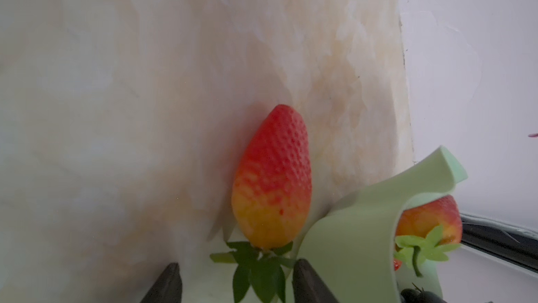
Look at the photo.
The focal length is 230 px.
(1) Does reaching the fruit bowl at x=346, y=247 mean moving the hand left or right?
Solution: right
